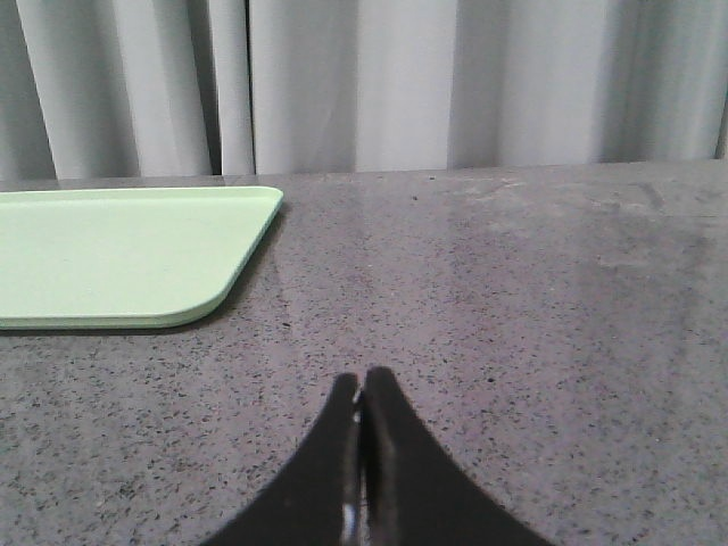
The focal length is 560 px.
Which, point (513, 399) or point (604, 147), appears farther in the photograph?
point (604, 147)

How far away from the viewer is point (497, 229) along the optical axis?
1.509 feet

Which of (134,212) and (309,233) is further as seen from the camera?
(134,212)

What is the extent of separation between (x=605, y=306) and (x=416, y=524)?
0.303 metres

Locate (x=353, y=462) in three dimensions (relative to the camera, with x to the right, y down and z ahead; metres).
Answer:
(-0.001, 0.029, 0.080)

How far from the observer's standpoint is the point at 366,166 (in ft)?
2.224

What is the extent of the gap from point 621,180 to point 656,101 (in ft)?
0.439

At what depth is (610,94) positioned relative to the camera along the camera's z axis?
0.619 metres

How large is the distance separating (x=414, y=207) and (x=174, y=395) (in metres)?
0.309

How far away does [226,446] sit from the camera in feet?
0.782

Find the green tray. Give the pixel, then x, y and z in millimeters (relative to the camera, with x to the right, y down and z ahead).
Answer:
(114,250), at (-193, -7, 443)

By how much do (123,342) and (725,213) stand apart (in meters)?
0.469

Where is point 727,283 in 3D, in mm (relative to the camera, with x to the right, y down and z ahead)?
(229, 15, 352)

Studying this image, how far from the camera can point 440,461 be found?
0.259ft

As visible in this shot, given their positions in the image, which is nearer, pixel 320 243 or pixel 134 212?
pixel 320 243

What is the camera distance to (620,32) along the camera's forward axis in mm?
592

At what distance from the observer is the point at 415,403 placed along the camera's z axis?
0.258 m

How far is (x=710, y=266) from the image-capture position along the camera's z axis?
0.376 meters
